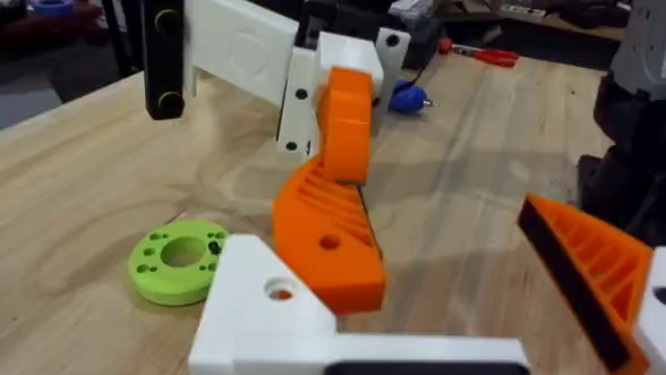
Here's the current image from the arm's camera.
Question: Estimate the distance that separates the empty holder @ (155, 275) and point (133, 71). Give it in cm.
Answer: About 270.2 cm, straight-line.

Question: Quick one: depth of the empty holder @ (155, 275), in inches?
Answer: That's 13.3 in.

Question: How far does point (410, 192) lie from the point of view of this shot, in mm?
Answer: Approximately 480 mm.

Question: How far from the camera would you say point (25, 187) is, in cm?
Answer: 45.1 cm.

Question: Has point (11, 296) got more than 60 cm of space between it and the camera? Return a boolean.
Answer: false

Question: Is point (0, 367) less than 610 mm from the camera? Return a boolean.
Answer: true

